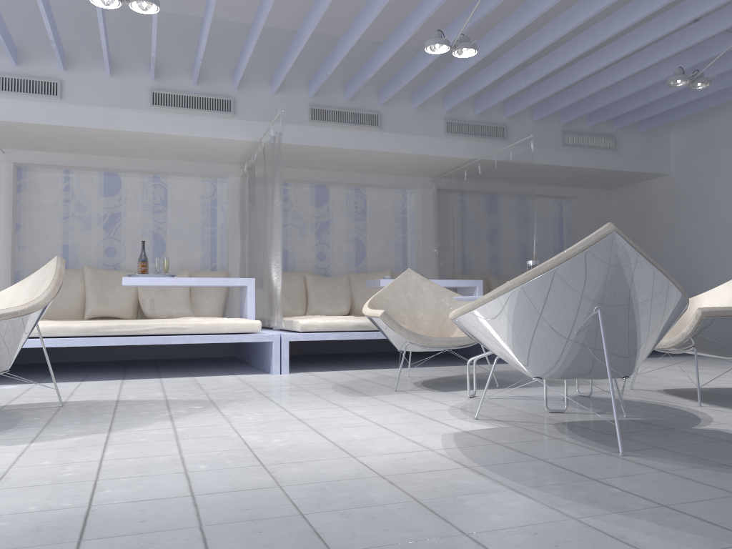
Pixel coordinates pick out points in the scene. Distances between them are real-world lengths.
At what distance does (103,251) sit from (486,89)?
13.9 ft

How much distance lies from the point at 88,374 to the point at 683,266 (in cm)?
619

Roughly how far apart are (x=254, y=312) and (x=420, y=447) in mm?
3454

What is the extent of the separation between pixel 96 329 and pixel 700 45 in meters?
5.13

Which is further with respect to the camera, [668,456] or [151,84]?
[151,84]

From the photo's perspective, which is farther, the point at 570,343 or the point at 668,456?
the point at 570,343

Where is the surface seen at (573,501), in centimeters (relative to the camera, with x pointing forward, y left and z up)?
(156, -51, -56)

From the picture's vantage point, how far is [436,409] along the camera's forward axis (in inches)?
117

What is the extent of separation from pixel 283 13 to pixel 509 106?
97.3 inches

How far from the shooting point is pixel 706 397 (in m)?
3.30

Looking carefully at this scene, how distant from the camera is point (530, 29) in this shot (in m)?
5.94

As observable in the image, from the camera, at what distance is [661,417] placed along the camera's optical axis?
2.74m

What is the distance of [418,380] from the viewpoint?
420 centimetres

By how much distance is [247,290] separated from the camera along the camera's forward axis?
541 cm

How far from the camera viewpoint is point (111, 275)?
6124 millimetres

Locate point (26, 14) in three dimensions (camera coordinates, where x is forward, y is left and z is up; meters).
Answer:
(5.15, 2.76, 2.11)

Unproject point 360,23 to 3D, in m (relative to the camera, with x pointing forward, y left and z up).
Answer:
(4.52, 0.04, 1.79)

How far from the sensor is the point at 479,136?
6476 mm

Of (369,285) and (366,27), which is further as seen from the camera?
(369,285)

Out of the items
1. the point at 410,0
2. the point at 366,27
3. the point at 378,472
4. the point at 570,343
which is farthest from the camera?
the point at 410,0

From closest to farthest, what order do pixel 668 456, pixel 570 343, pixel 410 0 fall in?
pixel 668 456 → pixel 570 343 → pixel 410 0

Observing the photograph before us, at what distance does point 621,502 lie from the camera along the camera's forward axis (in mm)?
1547

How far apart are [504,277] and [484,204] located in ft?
2.70
